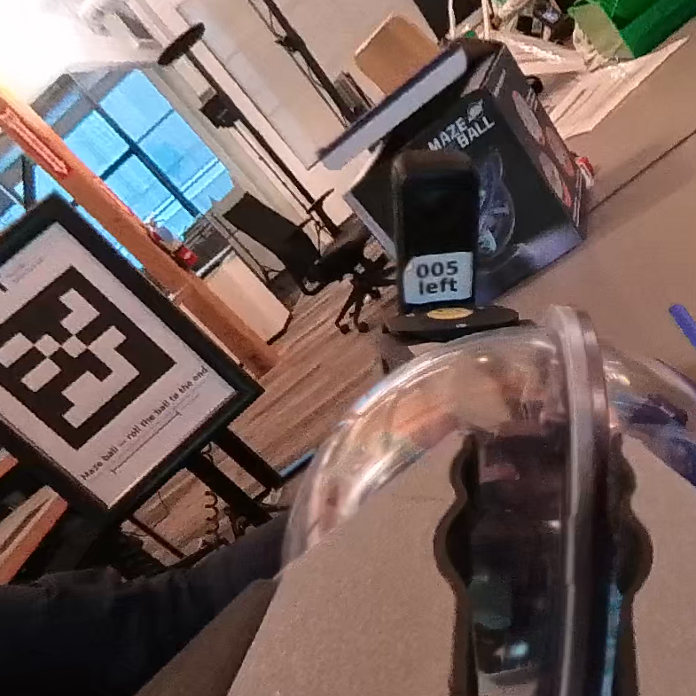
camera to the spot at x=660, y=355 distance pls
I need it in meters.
0.431 m
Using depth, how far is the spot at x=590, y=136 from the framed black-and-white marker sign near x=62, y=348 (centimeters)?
72.3 cm
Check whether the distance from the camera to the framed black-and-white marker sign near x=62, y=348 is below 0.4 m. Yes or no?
No
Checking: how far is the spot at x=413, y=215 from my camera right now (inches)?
16.0 in
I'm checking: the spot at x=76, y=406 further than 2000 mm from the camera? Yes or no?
No
